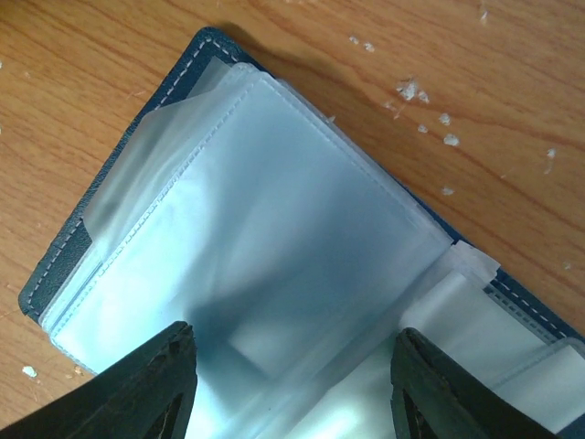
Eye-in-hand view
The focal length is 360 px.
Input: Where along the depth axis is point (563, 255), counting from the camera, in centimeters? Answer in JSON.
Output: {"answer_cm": 9.0}
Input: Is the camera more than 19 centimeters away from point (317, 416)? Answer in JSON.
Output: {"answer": false}
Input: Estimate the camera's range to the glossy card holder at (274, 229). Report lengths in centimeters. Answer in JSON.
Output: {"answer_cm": 9.4}
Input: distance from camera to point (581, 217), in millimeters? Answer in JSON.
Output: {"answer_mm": 89}
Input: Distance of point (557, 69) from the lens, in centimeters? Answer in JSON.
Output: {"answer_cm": 8.6}
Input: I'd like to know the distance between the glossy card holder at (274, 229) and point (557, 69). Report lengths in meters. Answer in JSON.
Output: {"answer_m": 0.079}
